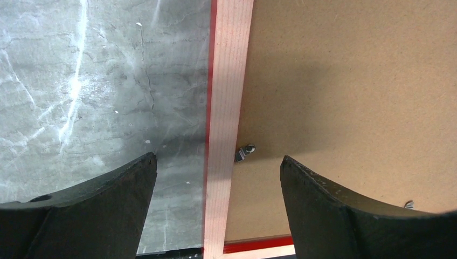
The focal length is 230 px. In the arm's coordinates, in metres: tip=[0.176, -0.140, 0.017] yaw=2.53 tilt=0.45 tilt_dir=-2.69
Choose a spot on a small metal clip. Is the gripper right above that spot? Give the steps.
Small metal clip: pixel (248, 148)
Where the gripper would land: (217, 155)
Gap right in the picture: about 0.021 m
Gap up in the picture: about 0.003 m
Picture right, in the arm's axes = (cos(yaw), sin(yaw)) = (cos(2.53), sin(2.53)) = (-0.819, 0.574)
Picture up, in the arm's axes = (-sin(yaw), cos(yaw)) = (-0.574, -0.819)
Move = gap right * picture right + gap up * picture up = 0.021 * (-0.819, 0.574) + 0.003 * (-0.574, -0.819) = (-0.019, 0.010) m
Goal = tip + move = (0.176, -0.140) + (-0.019, 0.010) = (0.157, -0.130) m
Length of the move = sqrt((-0.019)^2 + 0.010^2) = 0.021 m
Lined up (within 0.02 m)? 0.021 >= 0.02, so no
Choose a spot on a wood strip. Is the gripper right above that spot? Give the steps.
Wood strip: pixel (234, 12)
Where the gripper would land: (217, 155)
Gap right in the picture: about 0.008 m
Gap up in the picture: about 0.084 m
Picture right, in the arm's axes = (cos(yaw), sin(yaw)) = (cos(2.53), sin(2.53)) = (-0.819, 0.574)
Picture up, in the arm's axes = (-sin(yaw), cos(yaw)) = (-0.574, -0.819)
Move = gap right * picture right + gap up * picture up = 0.008 * (-0.819, 0.574) + 0.084 * (-0.574, -0.819) = (-0.055, -0.064) m
Goal = tip + move = (0.176, -0.140) + (-0.055, -0.064) = (0.121, -0.204) m
Length of the move = sqrt((-0.055)^2 + (-0.064)^2) = 0.084 m
Lined up (within 0.02 m)? 0.084 >= 0.02, so no
